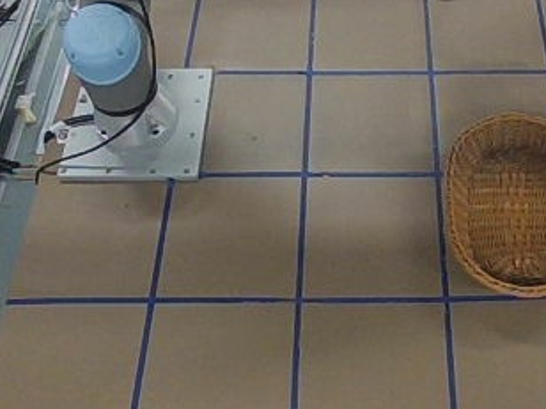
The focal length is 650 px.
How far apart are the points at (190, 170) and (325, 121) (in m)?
0.264
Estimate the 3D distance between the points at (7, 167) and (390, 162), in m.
1.545
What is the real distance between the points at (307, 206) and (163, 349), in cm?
33.4
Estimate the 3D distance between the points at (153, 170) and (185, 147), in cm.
7.0
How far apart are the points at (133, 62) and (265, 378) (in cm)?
53.9
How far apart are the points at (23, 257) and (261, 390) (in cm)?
47.2
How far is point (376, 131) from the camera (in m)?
1.226
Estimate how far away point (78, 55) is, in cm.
102.0
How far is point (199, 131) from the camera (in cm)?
121.9
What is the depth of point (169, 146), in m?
1.195
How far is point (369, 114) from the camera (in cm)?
125.1
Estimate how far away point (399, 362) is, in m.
1.009
